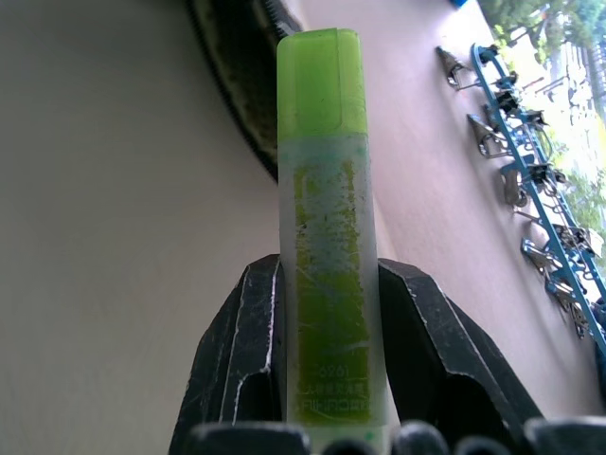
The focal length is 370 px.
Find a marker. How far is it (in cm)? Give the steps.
Pixel: (335, 373)
Opposite edges: (280, 243), (375, 240)
Size in the image = √((375 - 280)² + (243 - 240)²) = 95 px
Physical size ≈ 2.2 cm
Depth = focal length × physical size / size in the image = 370 × 2.2 / 95 = 8.6 cm
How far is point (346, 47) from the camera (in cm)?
9.3
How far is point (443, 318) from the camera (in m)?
0.067
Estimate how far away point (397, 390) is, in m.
0.075
